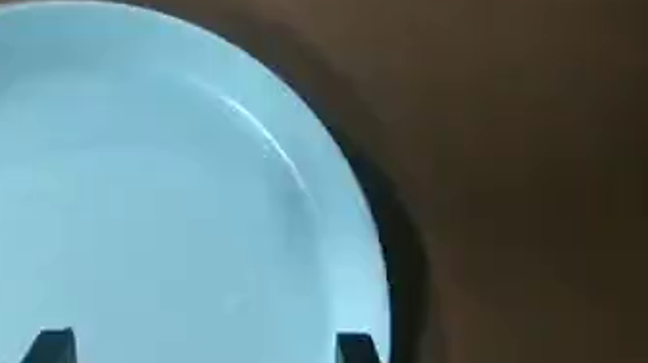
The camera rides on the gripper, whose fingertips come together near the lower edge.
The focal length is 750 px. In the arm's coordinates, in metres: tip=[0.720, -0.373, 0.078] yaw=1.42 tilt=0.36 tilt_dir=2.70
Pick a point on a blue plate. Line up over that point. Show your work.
Blue plate: pixel (49, 250)
Where the gripper would land: (199, 334)
Offset right in the image ≈ -0.045 m
Offset up in the image ≈ 0.024 m
Image right, in the arm's axes = (cos(yaw), sin(yaw)) = (cos(1.42), sin(1.42)) = (0.150, 0.989)
Image up, in the arm's axes = (-sin(yaw), cos(yaw)) = (-0.989, 0.150)
Move = offset right * image right + offset up * image up = -0.045 * (0.150, 0.989) + 0.024 * (-0.989, 0.150) = (-0.030, -0.041) m
Target = tip + move = (0.720, -0.373) + (-0.030, -0.041) = (0.690, -0.414) m
Length of the move = sqrt((-0.030)^2 + (-0.041)^2) = 0.051 m
Lined up before moving (within 0.02 m)? 0.051 >= 0.02, so no
